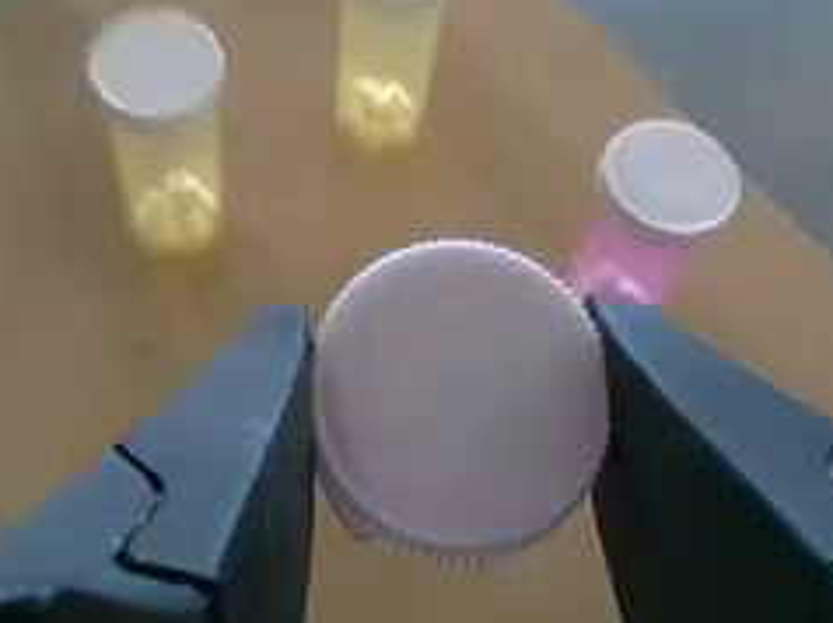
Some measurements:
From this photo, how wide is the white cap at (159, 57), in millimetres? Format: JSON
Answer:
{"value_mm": 26}
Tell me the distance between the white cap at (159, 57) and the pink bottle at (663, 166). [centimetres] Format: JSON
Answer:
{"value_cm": 10.1}
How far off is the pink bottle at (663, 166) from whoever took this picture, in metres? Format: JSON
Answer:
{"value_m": 0.219}
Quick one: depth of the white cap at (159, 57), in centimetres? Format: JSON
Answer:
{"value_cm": 22.4}
